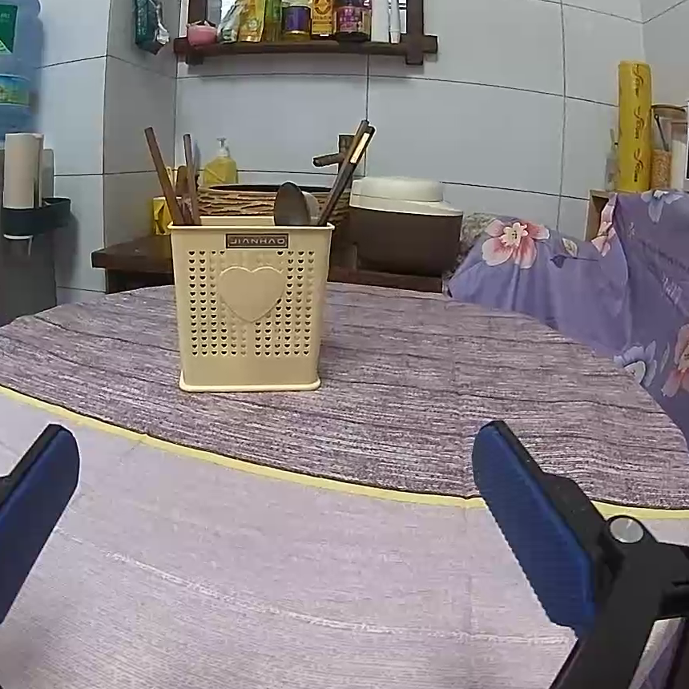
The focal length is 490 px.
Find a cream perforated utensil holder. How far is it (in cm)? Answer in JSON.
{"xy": [249, 277], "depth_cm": 42.2}
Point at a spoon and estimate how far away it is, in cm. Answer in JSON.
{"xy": [289, 201], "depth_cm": 46.5}
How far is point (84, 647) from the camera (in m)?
0.17
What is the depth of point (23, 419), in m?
0.38
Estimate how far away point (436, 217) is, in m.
0.89
